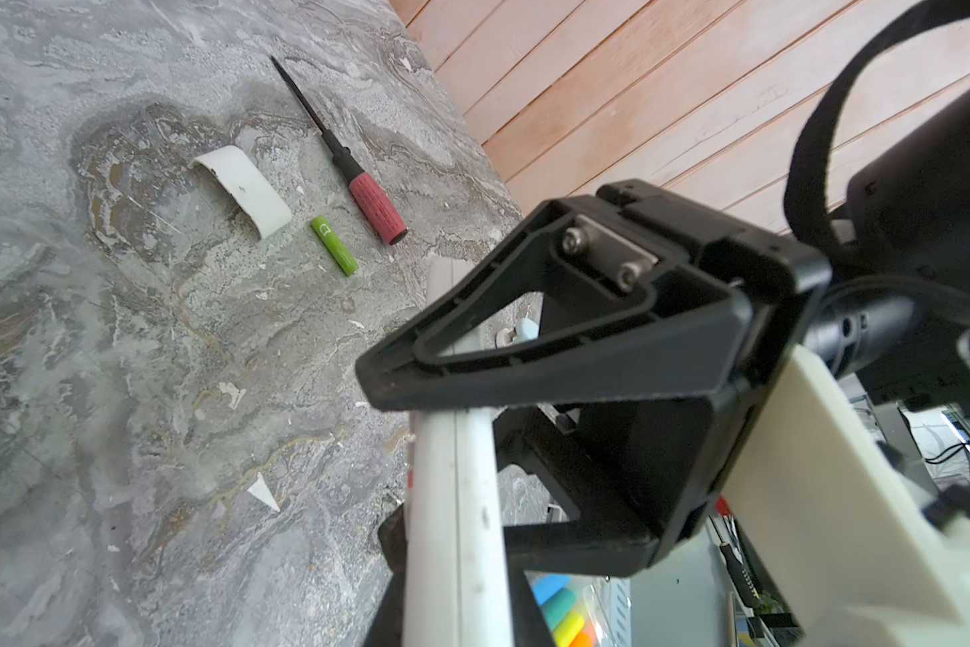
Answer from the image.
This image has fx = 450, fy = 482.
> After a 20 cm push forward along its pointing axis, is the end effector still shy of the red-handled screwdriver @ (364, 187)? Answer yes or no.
yes
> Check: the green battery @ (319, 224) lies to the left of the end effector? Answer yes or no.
yes
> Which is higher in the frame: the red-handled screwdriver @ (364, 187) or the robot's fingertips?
The red-handled screwdriver @ (364, 187) is higher in the frame.
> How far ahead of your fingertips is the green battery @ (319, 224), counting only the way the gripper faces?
The green battery @ (319, 224): 25.1 cm.
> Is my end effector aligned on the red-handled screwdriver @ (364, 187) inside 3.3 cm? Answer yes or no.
no
